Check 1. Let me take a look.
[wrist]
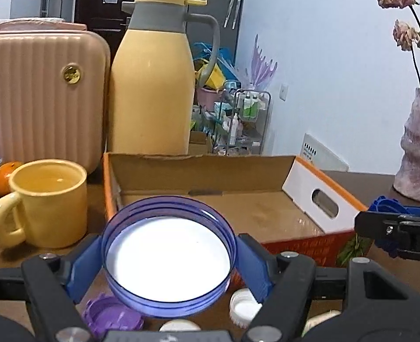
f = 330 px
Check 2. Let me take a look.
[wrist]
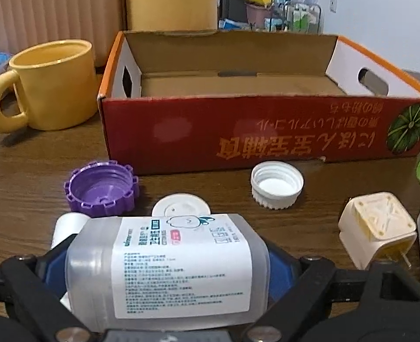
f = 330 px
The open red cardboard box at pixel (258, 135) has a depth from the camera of 10 in.
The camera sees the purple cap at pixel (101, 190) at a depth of 10 in.
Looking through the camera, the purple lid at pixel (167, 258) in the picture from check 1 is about 6 in away.
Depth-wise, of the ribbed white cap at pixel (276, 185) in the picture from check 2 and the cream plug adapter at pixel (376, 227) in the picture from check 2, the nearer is the cream plug adapter.
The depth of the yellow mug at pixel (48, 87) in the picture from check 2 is 12 in.
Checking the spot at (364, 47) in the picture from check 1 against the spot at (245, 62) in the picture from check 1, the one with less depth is the spot at (364, 47) in the picture from check 1.
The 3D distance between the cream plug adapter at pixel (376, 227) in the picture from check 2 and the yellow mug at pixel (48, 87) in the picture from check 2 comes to 12 in.
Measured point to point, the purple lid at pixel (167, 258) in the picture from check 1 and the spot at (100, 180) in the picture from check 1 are 16 in apart.
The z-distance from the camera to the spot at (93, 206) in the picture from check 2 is 8 in.
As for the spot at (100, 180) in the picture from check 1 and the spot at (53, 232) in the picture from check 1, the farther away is the spot at (100, 180) in the picture from check 1.
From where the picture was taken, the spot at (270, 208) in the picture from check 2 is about 10 in away.
